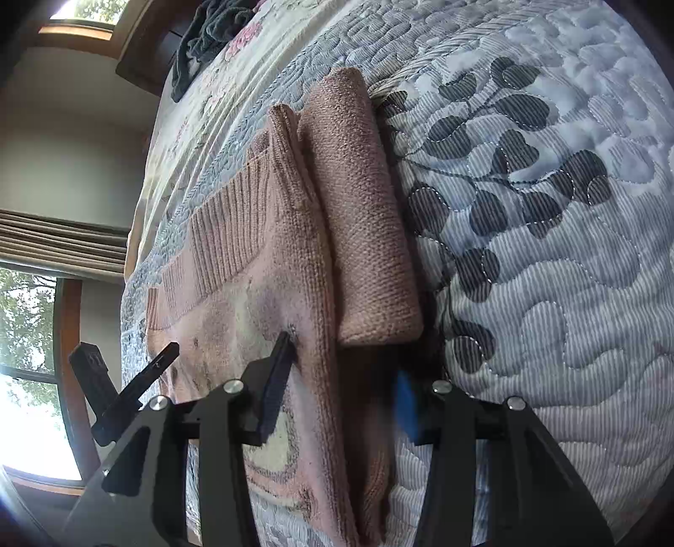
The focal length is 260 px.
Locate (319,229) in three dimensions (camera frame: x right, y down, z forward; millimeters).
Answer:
(-8, -20, 109)

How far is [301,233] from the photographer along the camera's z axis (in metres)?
0.108

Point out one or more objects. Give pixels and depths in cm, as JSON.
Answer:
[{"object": "sleeve", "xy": [366, 235], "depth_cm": 9.8}, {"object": "sweater", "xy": [269, 303], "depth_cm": 12.4}]

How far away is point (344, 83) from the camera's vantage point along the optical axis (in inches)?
4.59

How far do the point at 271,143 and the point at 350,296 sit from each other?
9.7 cm

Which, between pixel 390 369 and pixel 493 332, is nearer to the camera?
pixel 493 332

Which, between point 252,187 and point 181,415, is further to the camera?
point 252,187

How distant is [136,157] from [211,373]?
2039 millimetres

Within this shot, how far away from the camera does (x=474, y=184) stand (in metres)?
0.085

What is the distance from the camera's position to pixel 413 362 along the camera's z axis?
95 millimetres

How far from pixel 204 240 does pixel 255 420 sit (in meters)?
0.176

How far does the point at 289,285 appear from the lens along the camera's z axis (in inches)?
4.30

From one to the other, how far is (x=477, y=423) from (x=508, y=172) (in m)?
0.087

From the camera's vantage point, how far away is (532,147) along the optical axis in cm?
6.7

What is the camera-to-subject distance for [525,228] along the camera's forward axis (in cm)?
7.0

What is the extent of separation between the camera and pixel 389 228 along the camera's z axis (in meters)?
0.097

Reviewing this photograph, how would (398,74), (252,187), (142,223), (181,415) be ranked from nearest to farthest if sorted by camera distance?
(181,415) < (398,74) < (252,187) < (142,223)

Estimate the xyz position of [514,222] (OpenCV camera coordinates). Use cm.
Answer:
(6.1, -1.9, 7.3)
